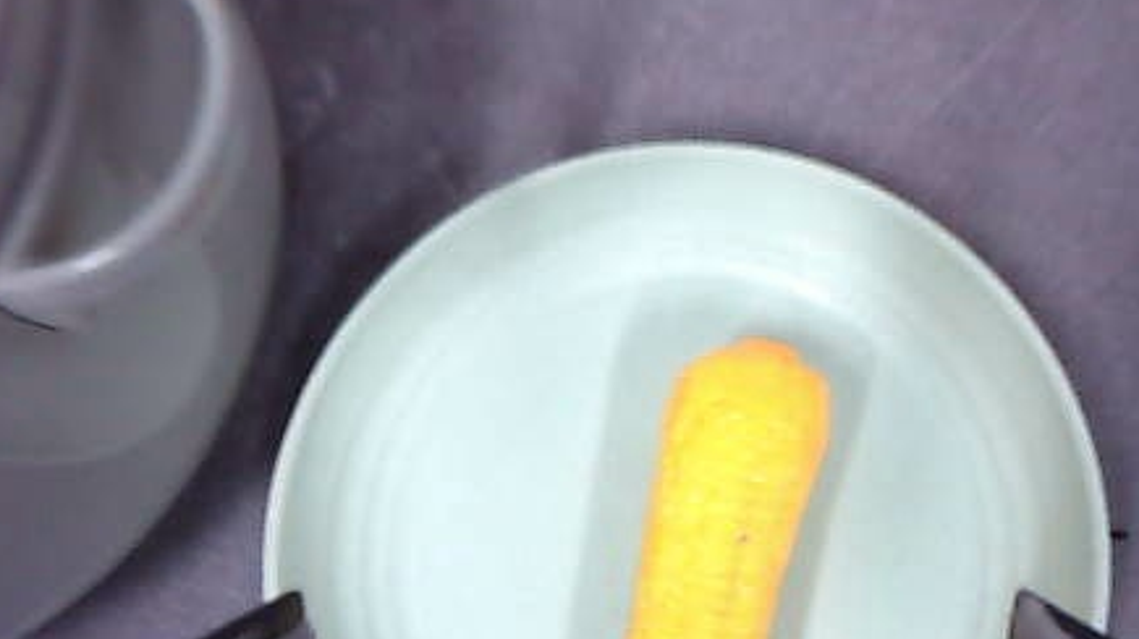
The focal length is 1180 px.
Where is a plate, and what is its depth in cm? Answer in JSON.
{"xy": [459, 451], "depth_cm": 31.5}
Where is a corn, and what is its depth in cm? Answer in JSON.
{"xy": [708, 621], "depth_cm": 26.4}
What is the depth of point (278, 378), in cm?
33.0
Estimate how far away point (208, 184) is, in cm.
21.1
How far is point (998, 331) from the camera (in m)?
0.29
